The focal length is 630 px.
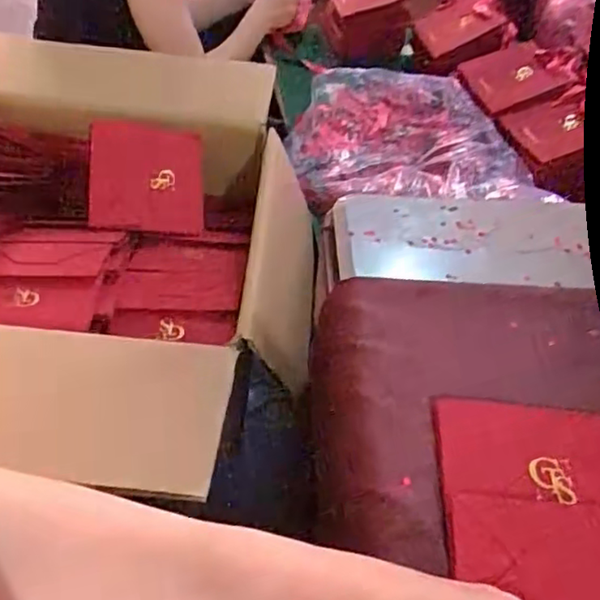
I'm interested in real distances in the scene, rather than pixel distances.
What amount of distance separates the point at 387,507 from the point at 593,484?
0.130 metres

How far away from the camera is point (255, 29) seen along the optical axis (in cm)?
121.5

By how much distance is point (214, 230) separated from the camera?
2.657 feet

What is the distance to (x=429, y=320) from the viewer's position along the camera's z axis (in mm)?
473

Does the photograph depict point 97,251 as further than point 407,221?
Yes

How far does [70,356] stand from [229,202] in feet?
1.060

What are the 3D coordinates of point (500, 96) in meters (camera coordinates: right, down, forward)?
(0.322, -0.326, 1.012)

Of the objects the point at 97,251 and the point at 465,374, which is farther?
the point at 97,251

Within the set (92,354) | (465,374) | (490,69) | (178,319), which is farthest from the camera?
(490,69)

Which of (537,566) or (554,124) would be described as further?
(554,124)

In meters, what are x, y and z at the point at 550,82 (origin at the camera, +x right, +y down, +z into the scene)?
(0.404, -0.352, 1.018)

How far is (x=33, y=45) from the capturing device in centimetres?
91.3

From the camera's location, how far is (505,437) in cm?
41.4

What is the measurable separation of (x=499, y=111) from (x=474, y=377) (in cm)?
68.5

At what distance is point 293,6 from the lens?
3.881ft

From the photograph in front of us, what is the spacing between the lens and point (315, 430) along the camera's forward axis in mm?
435

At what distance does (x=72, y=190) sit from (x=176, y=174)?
129mm

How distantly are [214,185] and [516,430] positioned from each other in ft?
1.763

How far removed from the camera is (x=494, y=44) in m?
1.116

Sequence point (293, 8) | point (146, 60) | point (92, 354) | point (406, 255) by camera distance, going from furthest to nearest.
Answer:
point (293, 8)
point (146, 60)
point (92, 354)
point (406, 255)

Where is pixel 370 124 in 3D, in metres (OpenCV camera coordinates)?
(0.116, -0.288, 1.033)

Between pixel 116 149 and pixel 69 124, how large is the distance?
8.0 cm

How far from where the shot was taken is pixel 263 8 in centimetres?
119.4
